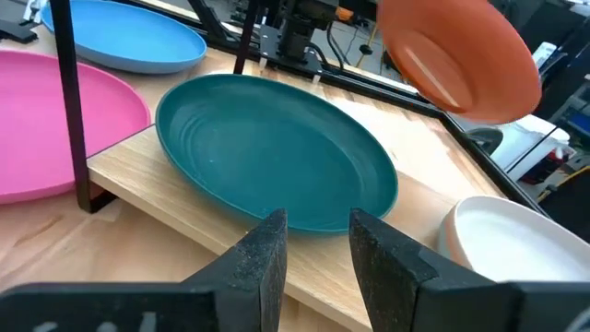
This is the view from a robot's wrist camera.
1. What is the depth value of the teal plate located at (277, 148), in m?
Around 0.285 meters.
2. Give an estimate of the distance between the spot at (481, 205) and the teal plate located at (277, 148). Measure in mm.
Around 210 millimeters.
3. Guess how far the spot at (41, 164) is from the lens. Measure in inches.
Around 8.8 inches.
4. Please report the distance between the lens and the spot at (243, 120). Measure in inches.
Around 11.6 inches.
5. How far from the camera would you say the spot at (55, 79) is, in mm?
Around 301 millimeters.
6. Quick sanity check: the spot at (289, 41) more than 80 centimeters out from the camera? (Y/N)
N.
